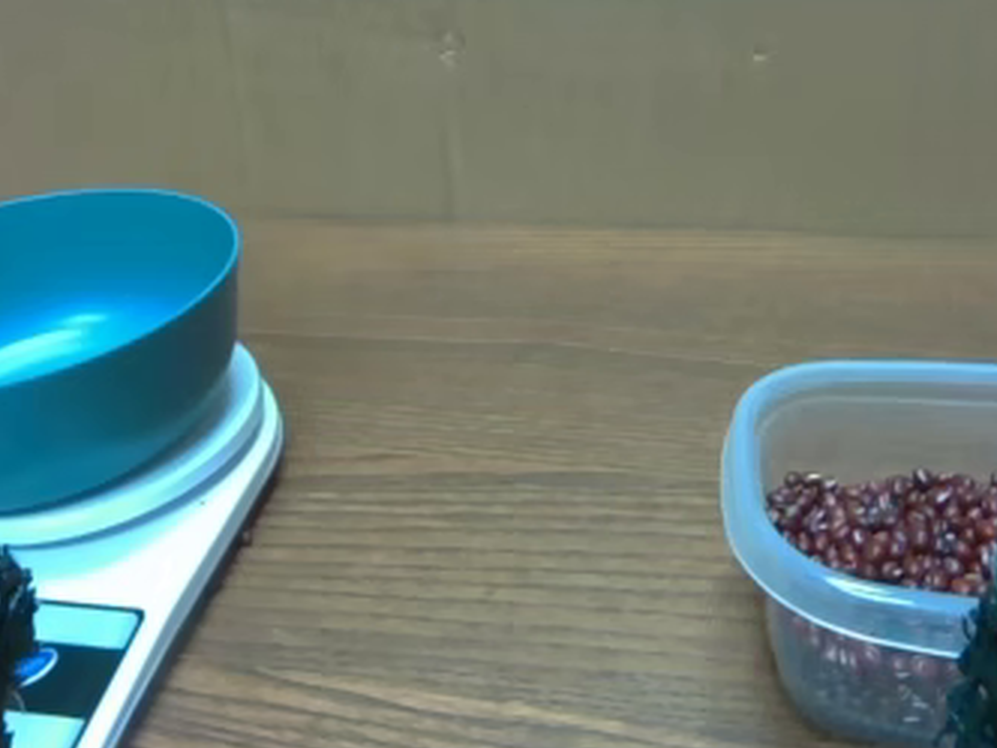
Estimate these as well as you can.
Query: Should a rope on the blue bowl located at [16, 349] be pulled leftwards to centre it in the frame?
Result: no
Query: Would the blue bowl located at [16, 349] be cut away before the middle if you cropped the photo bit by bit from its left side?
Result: yes
